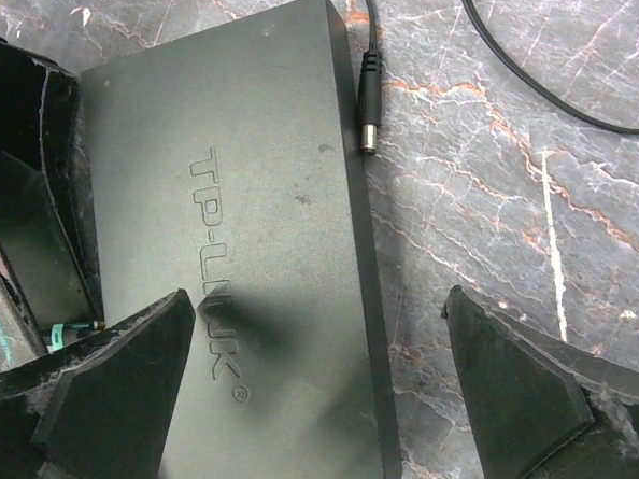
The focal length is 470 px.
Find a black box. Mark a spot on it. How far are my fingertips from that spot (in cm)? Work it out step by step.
Where the fingertips would meet: pixel (318, 300), depth: about 15.0 cm
Black box: pixel (232, 208), depth: about 15.5 cm
Ahead = object depth - fingertip depth = 15.5 - 15.0 = 0.5 cm
Right of the fingertips: about -2.9 cm
Down from the fingertips: about -3.0 cm
Straight-line distance = sqrt(ahead^2 + right^2 + down^2) = sqrt(0.5^2 + (-2.9)^2 + (-3.0)^2) = 4.2 cm
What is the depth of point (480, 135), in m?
0.152
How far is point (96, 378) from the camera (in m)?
0.087
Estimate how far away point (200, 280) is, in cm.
15.8
